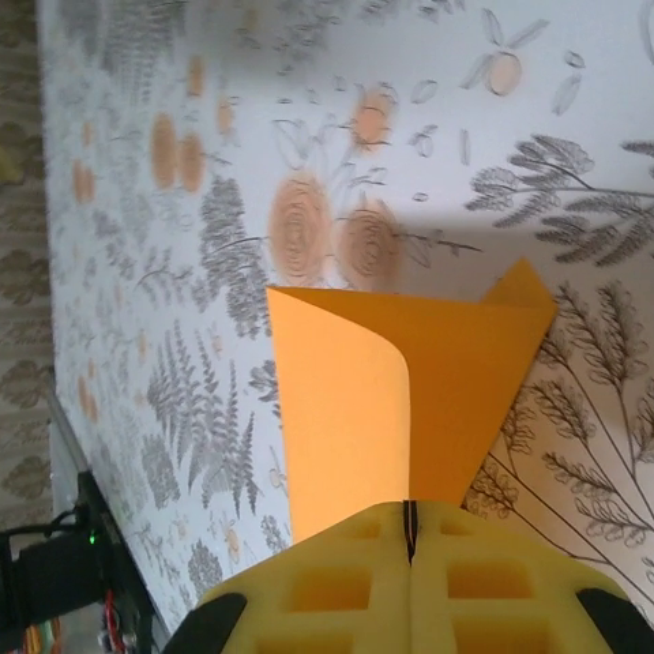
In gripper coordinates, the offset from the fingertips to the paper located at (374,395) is 8 mm to the left, 6 mm up and 35 mm forward.
